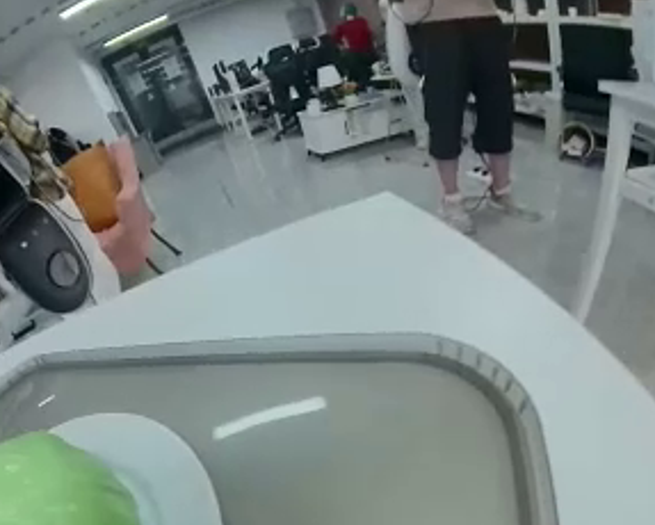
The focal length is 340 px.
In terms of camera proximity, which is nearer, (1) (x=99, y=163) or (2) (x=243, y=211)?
(1) (x=99, y=163)

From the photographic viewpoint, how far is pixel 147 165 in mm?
5304

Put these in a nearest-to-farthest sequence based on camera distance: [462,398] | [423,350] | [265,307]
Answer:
[462,398]
[423,350]
[265,307]

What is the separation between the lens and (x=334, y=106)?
11.347 feet

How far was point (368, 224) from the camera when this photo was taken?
0.305m

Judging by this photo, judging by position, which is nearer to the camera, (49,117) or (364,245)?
(364,245)

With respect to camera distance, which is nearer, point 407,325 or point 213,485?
point 213,485

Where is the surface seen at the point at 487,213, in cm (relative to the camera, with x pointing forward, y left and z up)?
(203.1, -88.2, 29.8)

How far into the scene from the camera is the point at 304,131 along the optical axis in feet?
12.294

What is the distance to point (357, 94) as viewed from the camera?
11.350ft

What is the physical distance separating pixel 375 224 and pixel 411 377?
16.7 centimetres

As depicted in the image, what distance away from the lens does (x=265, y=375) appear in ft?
0.556

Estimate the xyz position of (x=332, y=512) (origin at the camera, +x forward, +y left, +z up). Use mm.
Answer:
(104, -7, -87)

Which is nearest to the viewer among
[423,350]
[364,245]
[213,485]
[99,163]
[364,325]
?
[213,485]

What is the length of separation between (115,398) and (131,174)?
213.5cm

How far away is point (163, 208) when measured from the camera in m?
3.442

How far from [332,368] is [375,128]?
12.172 feet

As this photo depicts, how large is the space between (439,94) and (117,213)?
1.692m

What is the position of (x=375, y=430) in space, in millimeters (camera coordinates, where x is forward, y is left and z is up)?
(134, -23, -67)

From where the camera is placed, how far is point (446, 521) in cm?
9.8

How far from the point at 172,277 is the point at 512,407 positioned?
27.4 centimetres

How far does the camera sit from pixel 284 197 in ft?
9.526

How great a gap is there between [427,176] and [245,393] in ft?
8.921
